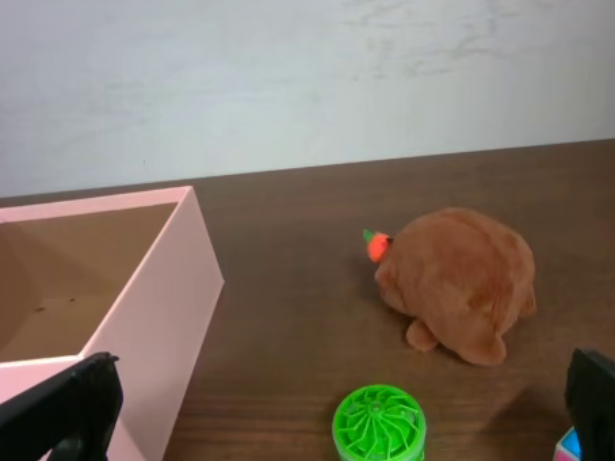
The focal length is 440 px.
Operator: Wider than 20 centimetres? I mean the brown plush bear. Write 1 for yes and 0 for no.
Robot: 0
